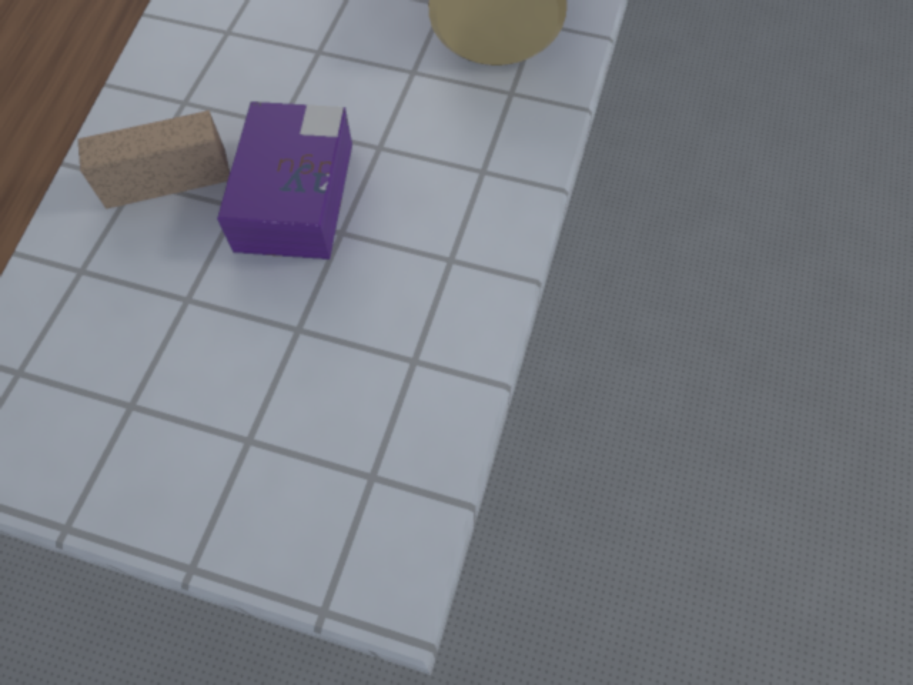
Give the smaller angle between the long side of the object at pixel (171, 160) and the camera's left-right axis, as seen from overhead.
16 deg
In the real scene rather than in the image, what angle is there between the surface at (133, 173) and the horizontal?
90 deg
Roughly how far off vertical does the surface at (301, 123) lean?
90 deg
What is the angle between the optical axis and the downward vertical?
27 deg
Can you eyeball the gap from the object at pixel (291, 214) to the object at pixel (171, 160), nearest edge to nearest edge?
10 mm
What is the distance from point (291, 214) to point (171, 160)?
67 mm
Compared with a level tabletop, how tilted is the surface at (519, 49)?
90 deg
